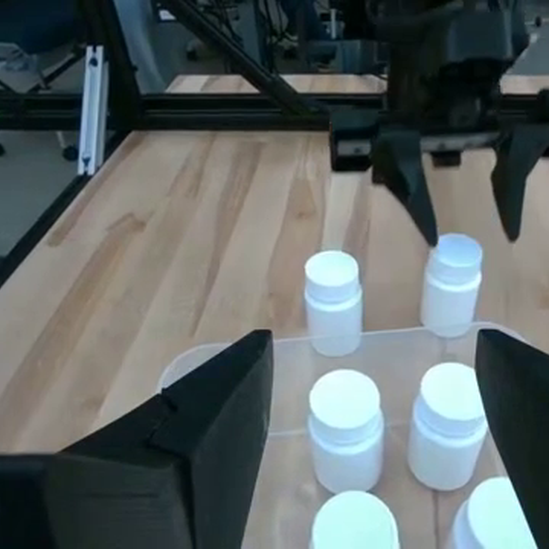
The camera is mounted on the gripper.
wrist camera: gripper needs up or down to point at the cap located at (353, 525)? Reply in plain English.
The gripper, to aim squarely at the cap located at (353, 525), must move in the image down.

Identify whether the small white pill bottle located at (333, 288) is left or right of the gripper in the image. Reply in plain English.
The small white pill bottle located at (333, 288) lies to the gripper's left.

Determine the axial distance between the fingertips and the small white pill bottle located at (333, 288). [m] No need to be exact. Reply in plain English.
The forward offset of the small white pill bottle located at (333, 288) from the gripper's fingertips along the approach axis is 0.20 m.

After a 0.025 m push forward along its pointing axis, is the end effector still shy of the cap located at (353, 525)?
yes

